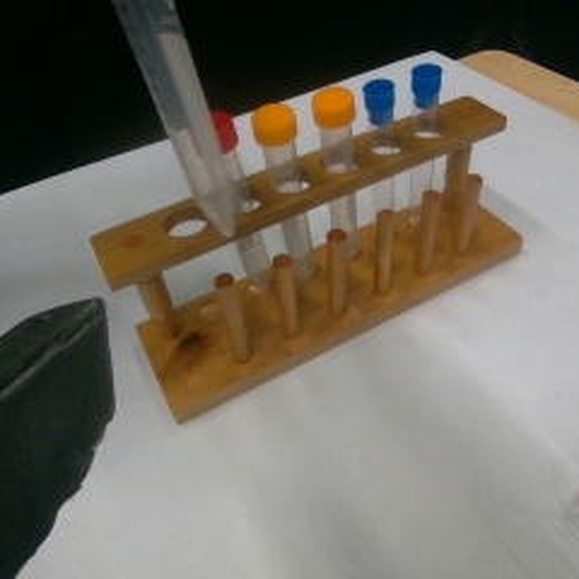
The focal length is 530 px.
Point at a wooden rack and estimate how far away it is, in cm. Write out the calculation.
Location: (365, 295)
Edges: (138, 328), (467, 167)
Apparent size = √((467 − 138)² + (328 − 167)²) = 366 px
Physical size ≈ 22.6 cm
Distance = focal length × physical size ÷ apparent size = 530 × 22.6 ÷ 366 = 32.7 cm
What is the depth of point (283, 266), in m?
0.25
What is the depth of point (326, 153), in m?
0.27
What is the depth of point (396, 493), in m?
0.24
